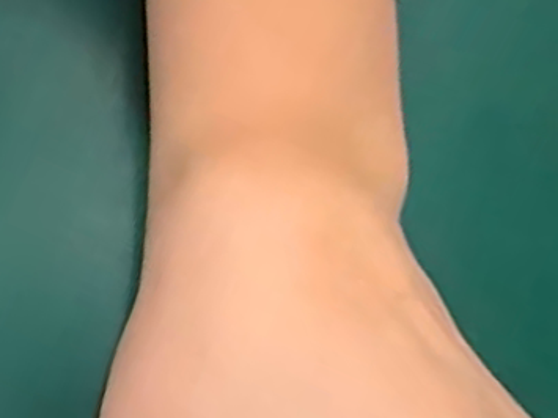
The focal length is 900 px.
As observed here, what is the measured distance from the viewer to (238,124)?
162 mm

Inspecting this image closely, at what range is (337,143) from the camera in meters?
0.17

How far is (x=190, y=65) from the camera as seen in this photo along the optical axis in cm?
16.6

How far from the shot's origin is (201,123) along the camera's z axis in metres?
0.16

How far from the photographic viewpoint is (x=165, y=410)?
0.14 meters

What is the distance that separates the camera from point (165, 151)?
6.56 inches

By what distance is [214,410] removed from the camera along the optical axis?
13.9cm
